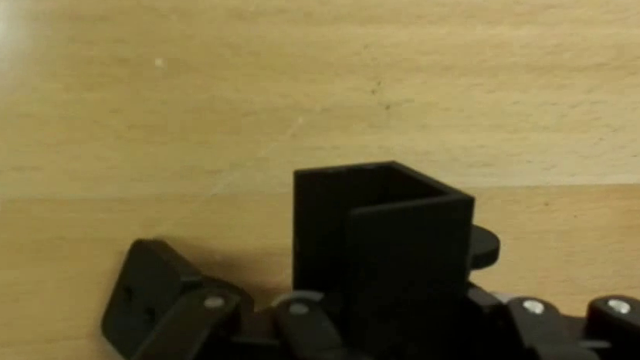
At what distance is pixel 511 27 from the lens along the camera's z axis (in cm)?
20.9

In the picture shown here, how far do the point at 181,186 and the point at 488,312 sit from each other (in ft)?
0.385

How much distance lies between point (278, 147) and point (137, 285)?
69mm

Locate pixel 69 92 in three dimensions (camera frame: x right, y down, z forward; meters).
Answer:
(-0.086, -0.030, 0.192)

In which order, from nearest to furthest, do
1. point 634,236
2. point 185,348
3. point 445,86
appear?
point 185,348, point 445,86, point 634,236

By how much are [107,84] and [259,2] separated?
59 millimetres

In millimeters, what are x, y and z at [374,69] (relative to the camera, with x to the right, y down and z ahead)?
(19, -39, 205)

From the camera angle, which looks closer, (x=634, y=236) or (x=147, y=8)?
(x=147, y=8)

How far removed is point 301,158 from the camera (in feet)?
0.682

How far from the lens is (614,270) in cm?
23.6

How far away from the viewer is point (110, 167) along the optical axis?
199 mm

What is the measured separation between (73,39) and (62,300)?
0.095 m

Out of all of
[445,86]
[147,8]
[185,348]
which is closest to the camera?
[185,348]

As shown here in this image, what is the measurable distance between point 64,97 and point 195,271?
0.245 ft

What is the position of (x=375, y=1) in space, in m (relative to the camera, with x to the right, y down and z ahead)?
(0.019, -0.062, 0.200)

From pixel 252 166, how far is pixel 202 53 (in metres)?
0.043

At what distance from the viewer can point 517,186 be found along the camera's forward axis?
22.2cm

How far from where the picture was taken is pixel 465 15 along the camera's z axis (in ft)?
0.675

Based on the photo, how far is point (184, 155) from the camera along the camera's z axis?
202 millimetres

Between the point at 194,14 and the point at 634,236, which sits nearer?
the point at 194,14

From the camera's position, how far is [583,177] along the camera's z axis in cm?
22.5

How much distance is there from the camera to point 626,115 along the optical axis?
222 millimetres
